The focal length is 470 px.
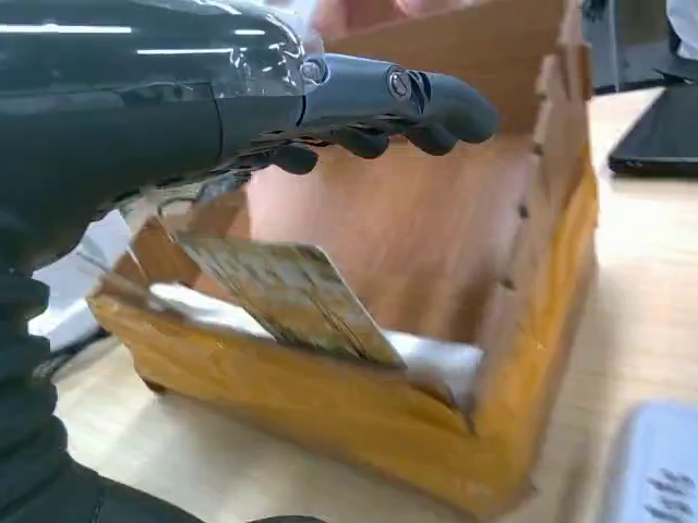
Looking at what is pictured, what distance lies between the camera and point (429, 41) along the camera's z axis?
210mm

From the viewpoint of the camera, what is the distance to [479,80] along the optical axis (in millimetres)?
208

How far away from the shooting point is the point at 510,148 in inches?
8.46

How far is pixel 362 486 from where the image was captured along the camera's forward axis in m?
0.18

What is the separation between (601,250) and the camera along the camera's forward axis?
0.813 ft

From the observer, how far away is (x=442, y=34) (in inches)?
8.05

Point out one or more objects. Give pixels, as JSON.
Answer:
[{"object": "box", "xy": [534, 317]}, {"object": "patterned card", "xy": [284, 295]}]

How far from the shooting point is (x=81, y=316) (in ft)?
1.02
